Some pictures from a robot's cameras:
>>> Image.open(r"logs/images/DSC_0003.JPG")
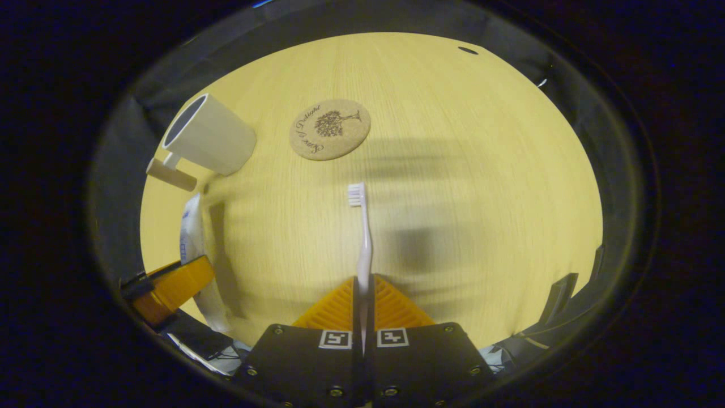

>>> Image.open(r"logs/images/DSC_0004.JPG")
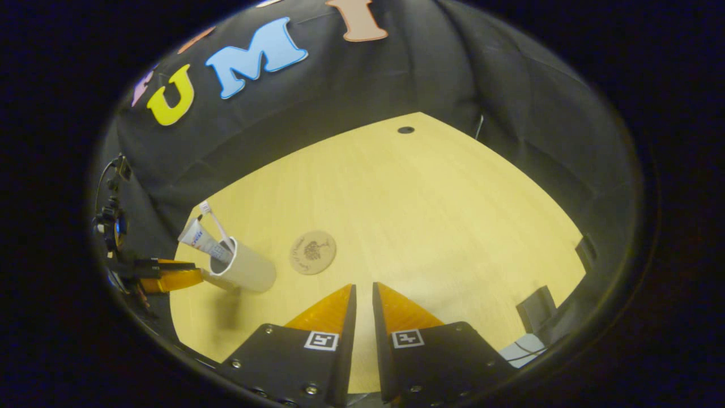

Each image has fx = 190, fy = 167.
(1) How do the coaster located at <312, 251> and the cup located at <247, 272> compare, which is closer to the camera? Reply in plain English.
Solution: Of the cup located at <247, 272> and the coaster located at <312, 251>, the one nearer the lens is the cup.
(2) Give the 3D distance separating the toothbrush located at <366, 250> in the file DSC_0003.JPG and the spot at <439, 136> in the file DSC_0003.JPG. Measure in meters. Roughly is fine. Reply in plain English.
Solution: The direct distance between the toothbrush located at <366, 250> in the file DSC_0003.JPG and the spot at <439, 136> in the file DSC_0003.JPG works out to 0.15 metres.
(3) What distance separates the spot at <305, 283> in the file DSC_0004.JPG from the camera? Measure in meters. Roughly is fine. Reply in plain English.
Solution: The spot at <305, 283> in the file DSC_0004.JPG appears at a camera distance of 0.26 metres.
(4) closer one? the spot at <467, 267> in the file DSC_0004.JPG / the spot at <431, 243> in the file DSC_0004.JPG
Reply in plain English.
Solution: For the spot at <467, 267> in the file DSC_0004.JPG versus the spot at <431, 243> in the file DSC_0004.JPG, closer to the camera is the spot at <467, 267> in the file DSC_0004.JPG.
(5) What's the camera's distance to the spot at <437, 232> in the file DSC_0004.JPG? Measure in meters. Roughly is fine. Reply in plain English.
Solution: In camera coordinates, the spot at <437, 232> in the file DSC_0004.JPG has a depth of 0.26 metres.
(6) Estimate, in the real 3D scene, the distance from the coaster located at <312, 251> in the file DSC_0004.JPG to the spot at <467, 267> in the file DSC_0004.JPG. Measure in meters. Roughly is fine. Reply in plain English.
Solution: The 3D distance between the coaster located at <312, 251> in the file DSC_0004.JPG and the spot at <467, 267> in the file DSC_0004.JPG comes to 0.24 metres.
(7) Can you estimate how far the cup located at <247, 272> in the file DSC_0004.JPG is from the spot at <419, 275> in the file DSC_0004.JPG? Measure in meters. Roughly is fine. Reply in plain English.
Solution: Taking depth into account, the spot at <419, 275> in the file DSC_0004.JPG and the cup located at <247, 272> in the file DSC_0004.JPG are 0.25 metres apart.
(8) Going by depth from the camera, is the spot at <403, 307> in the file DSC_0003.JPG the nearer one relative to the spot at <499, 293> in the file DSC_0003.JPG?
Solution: Yes.
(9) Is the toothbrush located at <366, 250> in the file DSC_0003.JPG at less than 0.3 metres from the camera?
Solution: Yes.
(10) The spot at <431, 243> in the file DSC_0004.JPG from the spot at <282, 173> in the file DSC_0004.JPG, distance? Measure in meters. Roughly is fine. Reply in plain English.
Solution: Measured point to point, the spot at <431, 243> in the file DSC_0004.JPG and the spot at <282, 173> in the file DSC_0004.JPG are 0.49 metres apart.
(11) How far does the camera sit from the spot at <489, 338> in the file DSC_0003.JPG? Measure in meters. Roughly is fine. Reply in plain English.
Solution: The spot at <489, 338> in the file DSC_0003.JPG has a depth from the camera of 0.13 metres.
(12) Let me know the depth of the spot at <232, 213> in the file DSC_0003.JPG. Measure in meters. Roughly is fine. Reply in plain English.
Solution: The camera is separated from the spot at <232, 213> in the file DSC_0003.JPG by 0.19 metres.
